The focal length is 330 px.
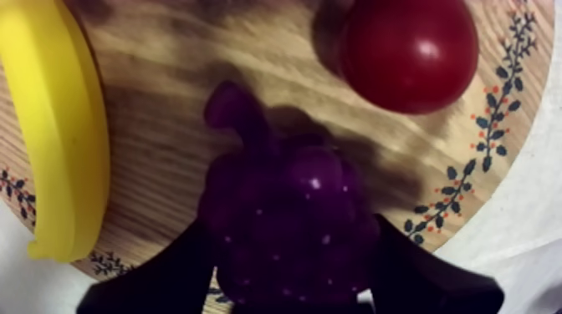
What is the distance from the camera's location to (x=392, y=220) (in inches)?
6.08

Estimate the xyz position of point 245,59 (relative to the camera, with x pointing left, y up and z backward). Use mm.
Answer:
(14, 40, -126)

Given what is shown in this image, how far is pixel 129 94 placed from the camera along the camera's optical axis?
13.0 centimetres

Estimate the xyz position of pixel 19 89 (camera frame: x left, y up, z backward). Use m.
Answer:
(0.098, 0.026, -0.090)

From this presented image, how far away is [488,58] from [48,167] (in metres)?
0.19

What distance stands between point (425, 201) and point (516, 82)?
0.08 m

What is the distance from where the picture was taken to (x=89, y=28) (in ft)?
0.38

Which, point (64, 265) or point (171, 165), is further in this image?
point (64, 265)

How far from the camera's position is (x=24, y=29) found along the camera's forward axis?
0.08 m

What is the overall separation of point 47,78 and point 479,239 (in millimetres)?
242

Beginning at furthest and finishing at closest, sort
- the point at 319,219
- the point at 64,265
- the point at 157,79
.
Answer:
the point at 64,265
the point at 157,79
the point at 319,219

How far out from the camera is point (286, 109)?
0.14 metres

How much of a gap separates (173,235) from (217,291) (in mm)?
43

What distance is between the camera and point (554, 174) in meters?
0.16

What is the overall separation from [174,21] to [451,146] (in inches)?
5.30

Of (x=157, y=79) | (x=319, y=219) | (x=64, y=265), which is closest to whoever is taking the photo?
(x=319, y=219)

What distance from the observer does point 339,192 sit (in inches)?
4.10

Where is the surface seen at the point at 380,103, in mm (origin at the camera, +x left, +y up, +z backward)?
(-33, 18, -102)

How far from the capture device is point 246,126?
0.11 m

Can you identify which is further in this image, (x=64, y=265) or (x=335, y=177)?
(x=64, y=265)

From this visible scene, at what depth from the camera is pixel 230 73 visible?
5.05 inches

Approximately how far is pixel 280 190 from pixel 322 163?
0.63 inches

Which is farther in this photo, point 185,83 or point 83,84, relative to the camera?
point 185,83
